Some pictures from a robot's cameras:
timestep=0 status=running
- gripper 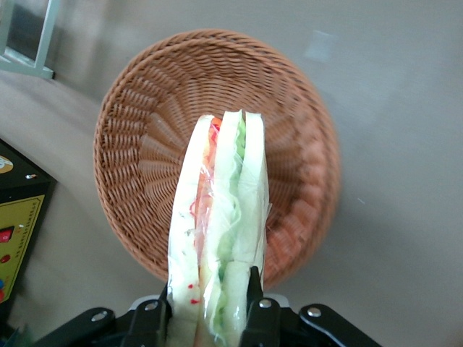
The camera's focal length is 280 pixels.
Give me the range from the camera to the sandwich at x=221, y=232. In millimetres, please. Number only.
142
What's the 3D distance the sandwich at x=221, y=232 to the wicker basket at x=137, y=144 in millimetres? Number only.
280
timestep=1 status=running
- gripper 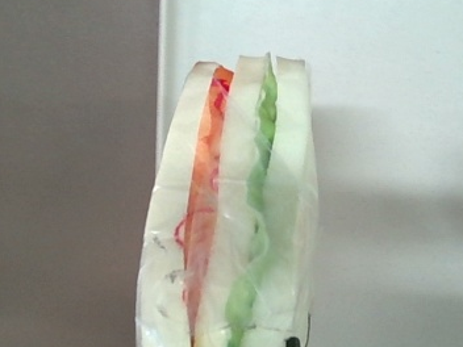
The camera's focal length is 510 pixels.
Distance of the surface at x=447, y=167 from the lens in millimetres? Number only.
284
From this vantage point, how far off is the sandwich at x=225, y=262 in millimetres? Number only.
144
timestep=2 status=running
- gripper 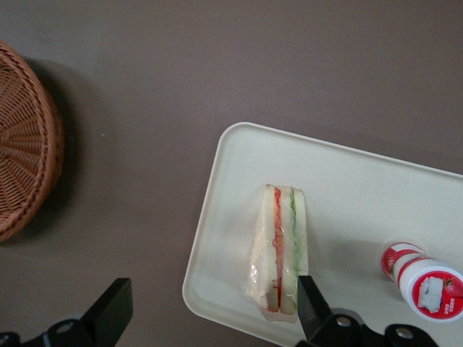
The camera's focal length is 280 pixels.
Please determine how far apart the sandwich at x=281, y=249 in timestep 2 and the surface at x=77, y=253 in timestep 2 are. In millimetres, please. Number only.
311
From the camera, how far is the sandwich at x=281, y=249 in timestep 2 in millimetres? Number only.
290
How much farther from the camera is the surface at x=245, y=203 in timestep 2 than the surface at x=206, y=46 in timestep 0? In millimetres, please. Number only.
71
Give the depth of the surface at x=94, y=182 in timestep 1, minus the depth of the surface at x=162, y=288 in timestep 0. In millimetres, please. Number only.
-90
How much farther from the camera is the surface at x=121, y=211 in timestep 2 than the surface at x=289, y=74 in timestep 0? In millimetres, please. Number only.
132
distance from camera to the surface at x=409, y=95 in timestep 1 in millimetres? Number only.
282
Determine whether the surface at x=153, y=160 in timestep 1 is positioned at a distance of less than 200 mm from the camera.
no
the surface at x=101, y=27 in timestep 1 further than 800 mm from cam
no
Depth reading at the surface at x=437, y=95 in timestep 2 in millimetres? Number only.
321
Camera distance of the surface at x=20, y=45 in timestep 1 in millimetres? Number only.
324
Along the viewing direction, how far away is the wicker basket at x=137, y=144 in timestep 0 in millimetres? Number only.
381
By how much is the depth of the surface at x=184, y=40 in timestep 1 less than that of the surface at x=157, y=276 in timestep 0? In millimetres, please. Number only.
47
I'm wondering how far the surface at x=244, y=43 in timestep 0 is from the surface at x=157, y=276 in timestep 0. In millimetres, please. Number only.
284
